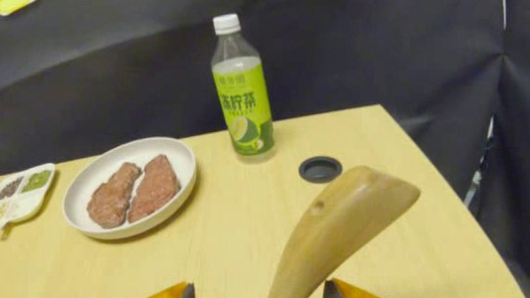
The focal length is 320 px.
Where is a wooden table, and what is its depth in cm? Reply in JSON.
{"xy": [251, 217], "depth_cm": 34.6}
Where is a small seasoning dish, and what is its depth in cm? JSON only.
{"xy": [17, 194], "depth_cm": 46.1}
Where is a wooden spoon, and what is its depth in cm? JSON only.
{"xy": [310, 246], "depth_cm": 11.2}
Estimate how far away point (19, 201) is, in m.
0.440
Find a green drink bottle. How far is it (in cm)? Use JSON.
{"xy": [241, 92], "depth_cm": 36.6}
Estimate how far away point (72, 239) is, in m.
0.362
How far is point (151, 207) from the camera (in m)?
0.368
